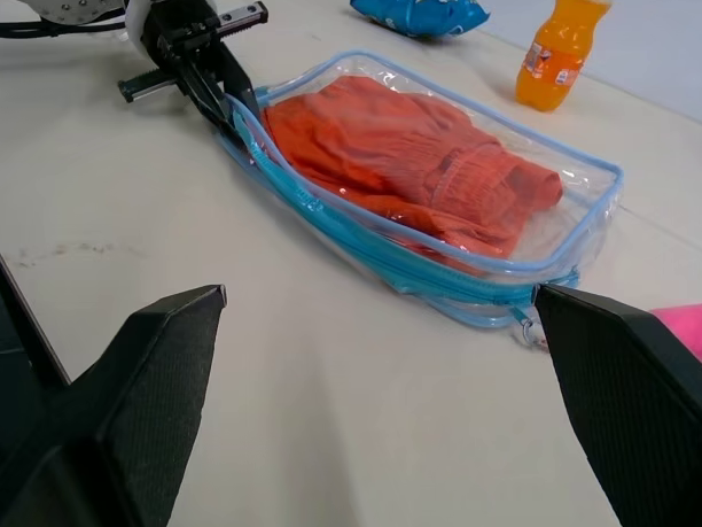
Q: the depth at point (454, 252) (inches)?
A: Looks like 9 in.
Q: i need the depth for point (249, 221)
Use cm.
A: Somewhere near 27 cm.
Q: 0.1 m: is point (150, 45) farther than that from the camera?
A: Yes.
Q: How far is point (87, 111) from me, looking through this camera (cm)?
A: Close to 32 cm.
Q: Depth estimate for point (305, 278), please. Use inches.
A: Depth: 10 in.
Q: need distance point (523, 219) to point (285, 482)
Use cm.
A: They're about 22 cm apart.
